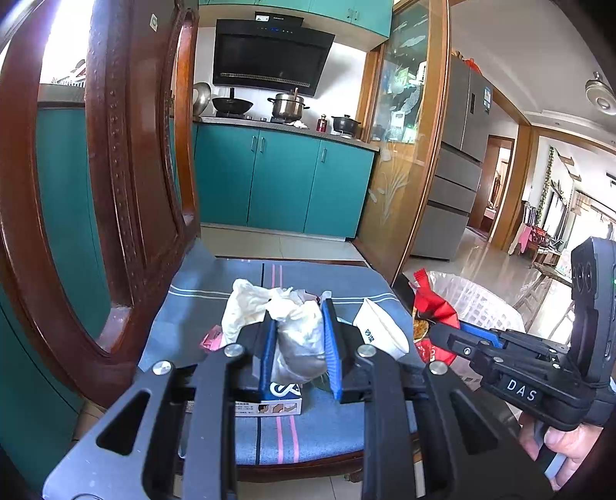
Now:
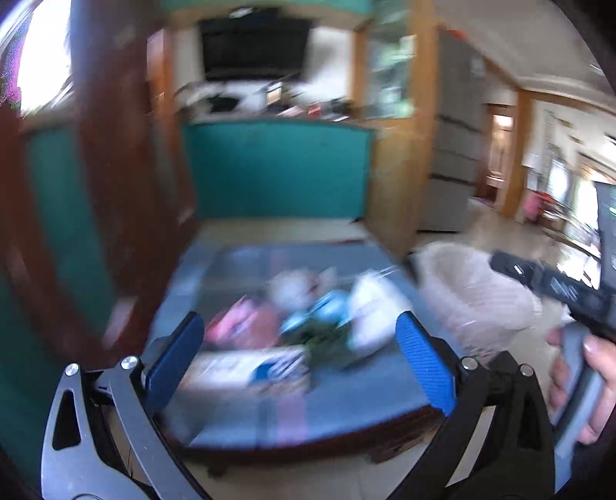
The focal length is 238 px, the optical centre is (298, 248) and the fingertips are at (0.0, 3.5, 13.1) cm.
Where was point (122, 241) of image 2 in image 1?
[128, 238]
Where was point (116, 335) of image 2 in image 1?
[113, 338]
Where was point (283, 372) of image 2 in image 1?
[284, 390]
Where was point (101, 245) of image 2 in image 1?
[100, 238]
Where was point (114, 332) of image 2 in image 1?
[111, 335]
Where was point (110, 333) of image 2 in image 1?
[108, 336]
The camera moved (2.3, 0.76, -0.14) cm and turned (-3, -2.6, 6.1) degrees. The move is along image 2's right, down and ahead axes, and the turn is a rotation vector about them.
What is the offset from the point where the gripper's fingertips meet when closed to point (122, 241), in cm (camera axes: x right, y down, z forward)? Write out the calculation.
Match in image 1: (128, 238)
Lens distortion: too large to triangulate
Estimated depth: about 18.9 cm
Right of the camera: about -17.6 cm
Down from the camera: about -0.7 cm
From the fingertips = (right, down, depth) - fingertips = (-17.6, -0.7, 18.9) - (0.0, 3.5, 13.1) = (-17.6, -4.2, 5.8) cm
Would closing now pinch that exact spot? no
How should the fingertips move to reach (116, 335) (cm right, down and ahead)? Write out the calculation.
Match in image 1: (113, 338)
Lens distortion: too large to triangulate
Estimated depth: about 15.2 cm
Right of the camera: about -16.1 cm
Down from the camera: about 7.7 cm
From the fingertips = (right, down, depth) - fingertips = (-16.1, 7.7, 15.2) - (0.0, 3.5, 13.1) = (-16.1, 4.2, 2.1) cm
Would closing now pinch that exact spot? no
